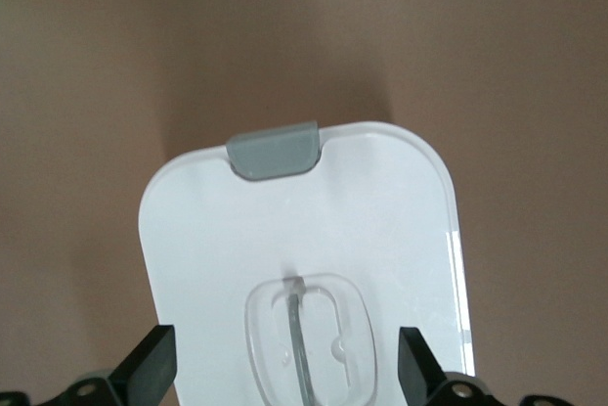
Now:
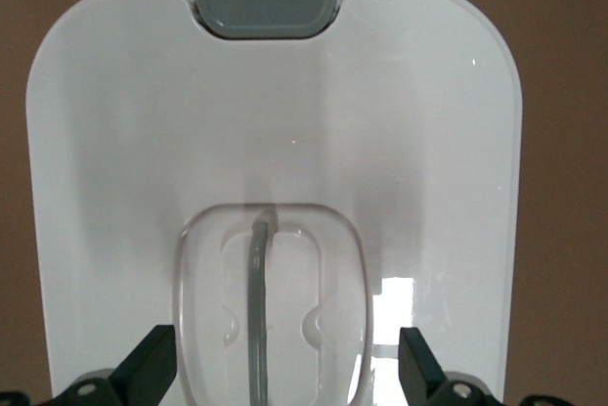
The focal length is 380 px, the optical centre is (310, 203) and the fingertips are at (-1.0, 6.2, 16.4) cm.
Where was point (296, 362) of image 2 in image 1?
[331, 373]
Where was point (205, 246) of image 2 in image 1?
[261, 307]
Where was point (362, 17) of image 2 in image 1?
[337, 153]
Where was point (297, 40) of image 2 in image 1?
[298, 175]
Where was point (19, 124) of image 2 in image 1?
[136, 242]
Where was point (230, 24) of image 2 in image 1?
[255, 173]
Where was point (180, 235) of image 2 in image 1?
[244, 302]
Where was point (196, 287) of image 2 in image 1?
[260, 333]
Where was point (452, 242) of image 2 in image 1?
[419, 285]
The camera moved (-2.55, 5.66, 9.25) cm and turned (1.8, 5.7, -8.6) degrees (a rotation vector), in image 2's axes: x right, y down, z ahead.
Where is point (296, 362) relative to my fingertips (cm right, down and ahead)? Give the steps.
In image 1: (331, 373)
Lens distortion: small
Corrected for the turn = (331, 373) rotated by (-1.8, -5.7, 8.6) degrees = (266, 386)
Parallax in x = 266 - 296 = -30 px
Pixels from centre = 266 - 310 = -44 px
Depth = (focal length * move right - pixels from centre * move ahead) / parallax = (380 * (-2.55) - (-44) * 9.25) / (-30) = (-969 - (-407)) / (-30) = -562 / (-30) = 18.7 cm
Right of the camera = (x - centre x) * depth / focal length = (296 - 310) * 18.7 / 380 = -0.7 cm
Down from the camera = (y - centre y) * depth / focal length = (362 - 203) * 18.7 / 380 = 7.8 cm
Offset = (right, down, depth) - fingertips = (-0.7, 7.8, 18.7) - (-1.0, 6.2, 16.4) = (0.3, 1.6, 2.3) cm
Would closing now pinch that exact spot? no
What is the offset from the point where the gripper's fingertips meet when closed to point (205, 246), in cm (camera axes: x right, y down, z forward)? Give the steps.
In image 1: (261, 307)
Lens distortion: small
Corrected for the turn = (261, 307) rotated by (-1.8, -5.7, 8.6) degrees = (205, 310)
Parallax in y = 310 - 246 = 64 px
Pixels from centre = 310 - 203 = 107 px
Depth = (focal length * move down - pixels from centre * move ahead) / parallax = (380 * 5.66 - 107 * 9.25) / 64 = (2150.8 - 989.75) / 64 = 1161.05 / 64 = 18.1 cm
Right of the camera = (x - centre x) * depth / focal length = (205 - 310) * 18.1 / 380 = -5.0 cm
Down from the camera = (y - centre y) * depth / focal length = (246 - 203) * 18.1 / 380 = 2.0 cm
Offset = (right, down, depth) - fingertips = (-5.0, 2.0, 18.1) - (-1.0, 6.2, 16.4) = (-4.0, -4.2, 1.7) cm
Would closing now pinch that exact spot? no
